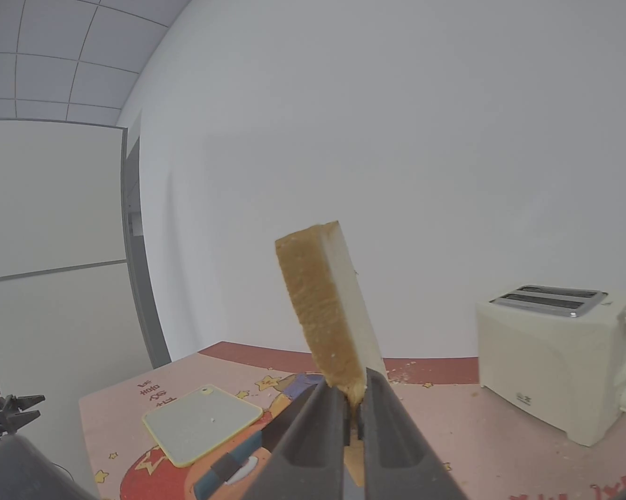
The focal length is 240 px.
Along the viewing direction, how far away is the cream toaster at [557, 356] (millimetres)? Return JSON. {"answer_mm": 177}
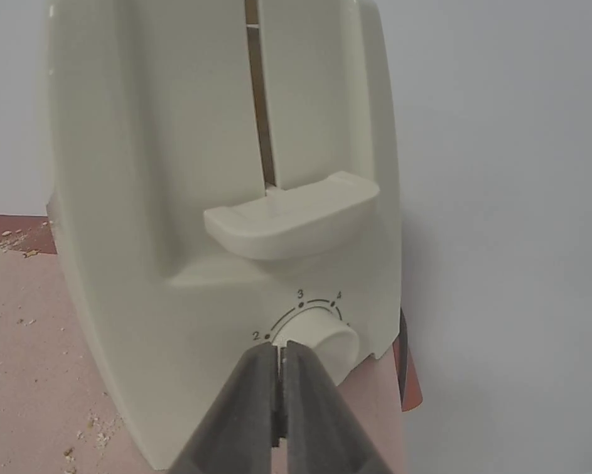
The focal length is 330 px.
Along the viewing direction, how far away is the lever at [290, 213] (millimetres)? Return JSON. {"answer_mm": 86}
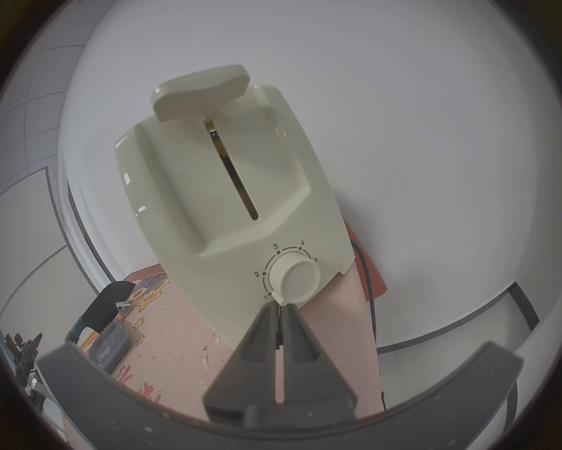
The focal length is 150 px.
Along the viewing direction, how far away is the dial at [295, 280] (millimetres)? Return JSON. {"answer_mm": 83}
